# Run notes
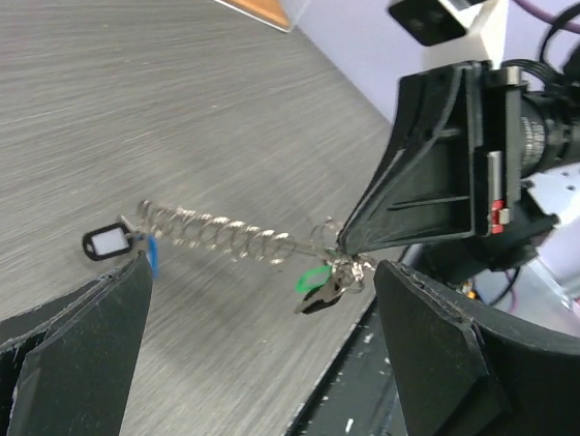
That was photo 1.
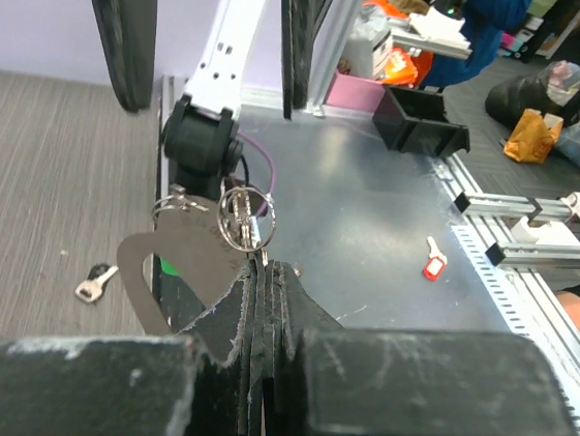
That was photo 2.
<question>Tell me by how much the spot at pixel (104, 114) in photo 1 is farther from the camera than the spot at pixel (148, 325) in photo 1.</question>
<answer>It's 3.5 in deeper.</answer>
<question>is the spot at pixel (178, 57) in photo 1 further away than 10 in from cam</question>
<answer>Yes.</answer>
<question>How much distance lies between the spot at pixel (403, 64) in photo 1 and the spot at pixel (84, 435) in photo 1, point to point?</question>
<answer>About 30.4 in, straight-line.</answer>
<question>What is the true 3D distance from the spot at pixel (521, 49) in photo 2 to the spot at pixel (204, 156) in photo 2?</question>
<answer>~187.4 in</answer>
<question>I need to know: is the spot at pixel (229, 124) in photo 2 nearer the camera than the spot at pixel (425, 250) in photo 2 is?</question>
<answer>Yes.</answer>
